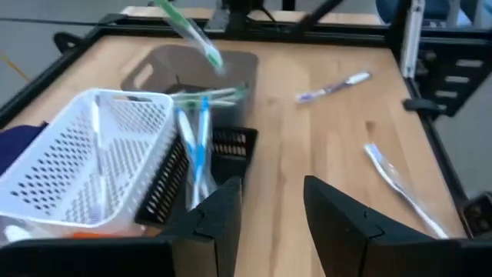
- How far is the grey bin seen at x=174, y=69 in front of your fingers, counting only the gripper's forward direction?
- 0.400 meters
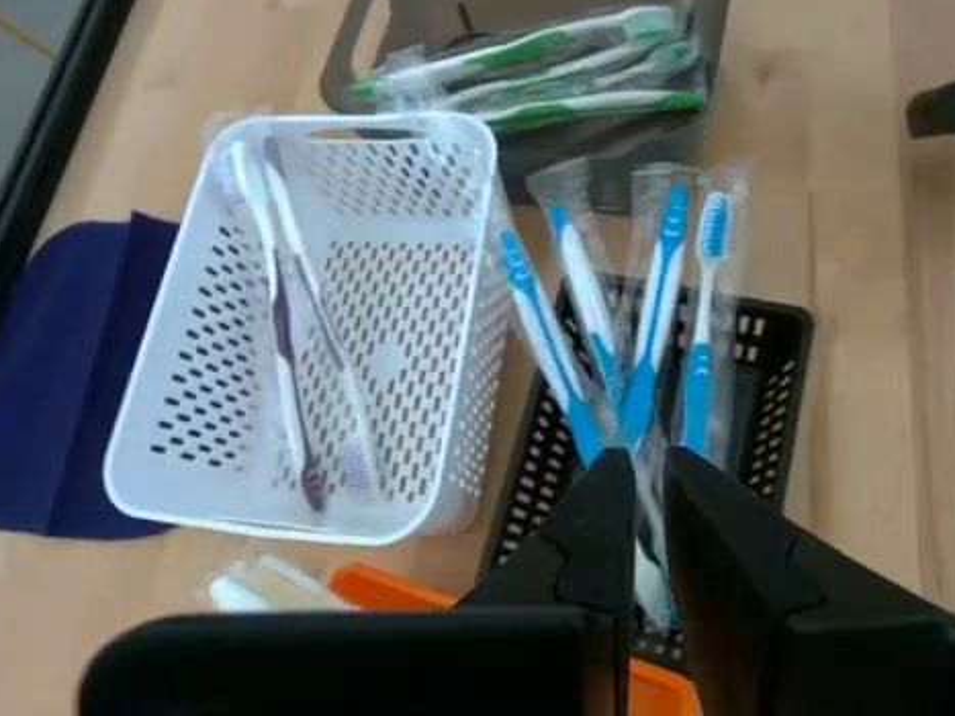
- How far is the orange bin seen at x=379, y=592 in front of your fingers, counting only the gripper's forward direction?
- 0.122 meters
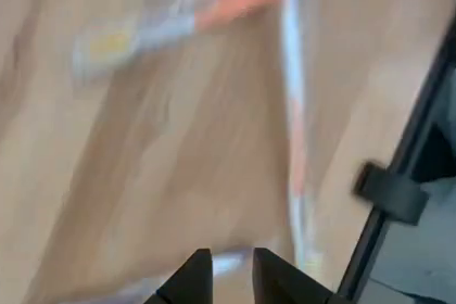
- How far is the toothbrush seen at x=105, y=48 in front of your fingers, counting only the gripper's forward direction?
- 0.091 meters
